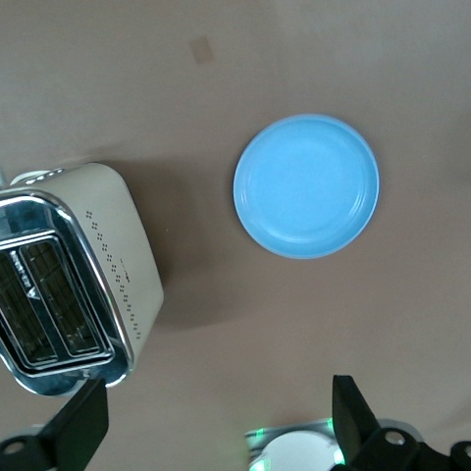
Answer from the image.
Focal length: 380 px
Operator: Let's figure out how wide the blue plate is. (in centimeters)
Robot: approximately 19.9 cm
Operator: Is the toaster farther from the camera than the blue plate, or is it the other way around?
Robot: the blue plate
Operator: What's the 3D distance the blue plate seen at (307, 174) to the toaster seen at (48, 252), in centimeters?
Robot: approximately 33.9 cm
